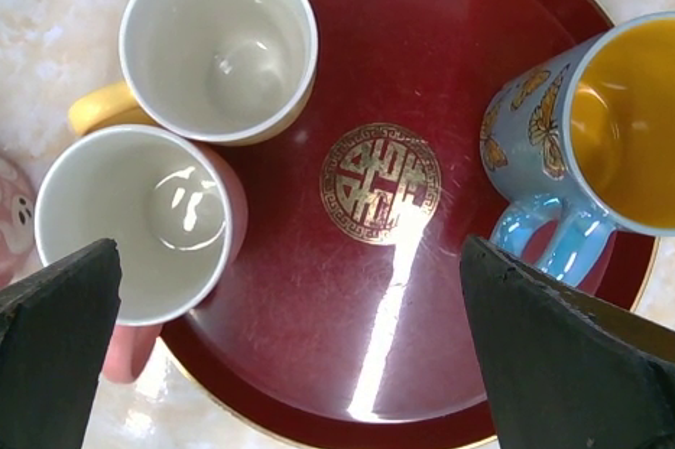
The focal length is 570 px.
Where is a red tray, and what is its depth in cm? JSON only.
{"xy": [330, 337], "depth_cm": 33.0}
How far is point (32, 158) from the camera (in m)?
0.338
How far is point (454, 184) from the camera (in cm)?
32.9
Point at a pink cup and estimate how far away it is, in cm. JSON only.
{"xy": [138, 185], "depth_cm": 29.5}
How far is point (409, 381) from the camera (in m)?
0.329
